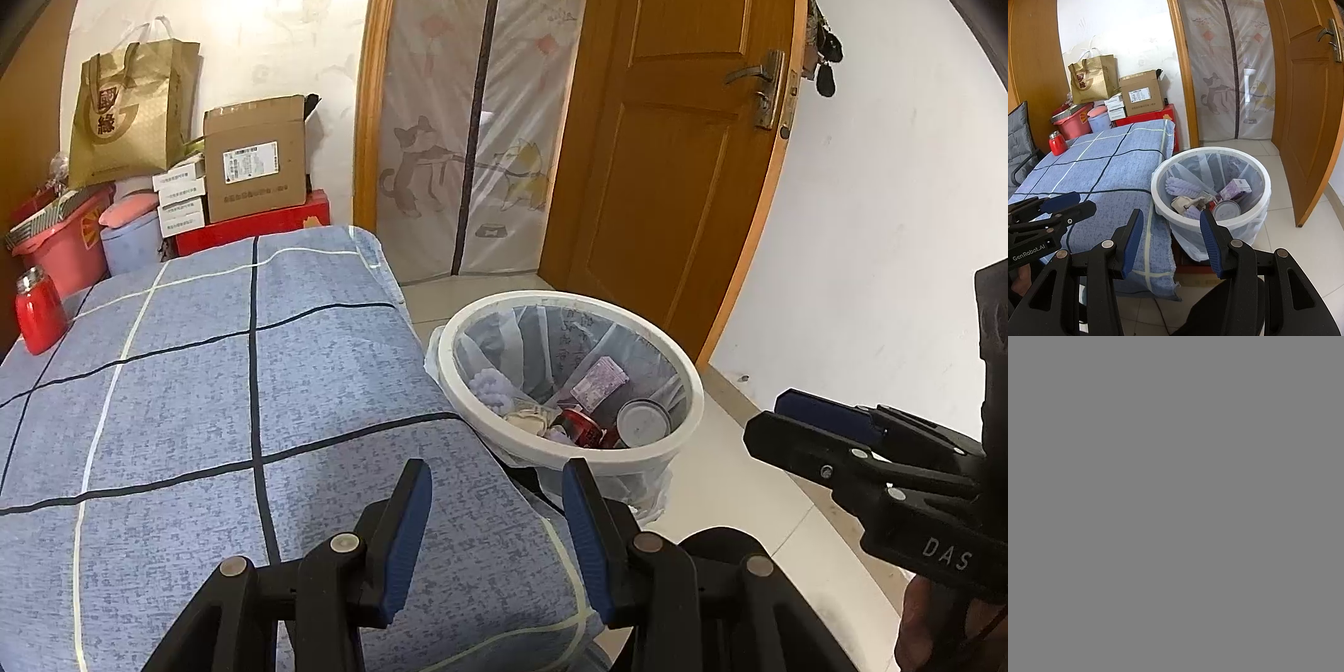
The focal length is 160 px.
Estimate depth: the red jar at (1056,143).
56.5 centimeters
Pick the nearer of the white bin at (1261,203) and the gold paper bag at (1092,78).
the white bin
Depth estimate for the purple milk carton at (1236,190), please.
32.3 centimeters
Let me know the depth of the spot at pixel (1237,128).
143.9 centimeters
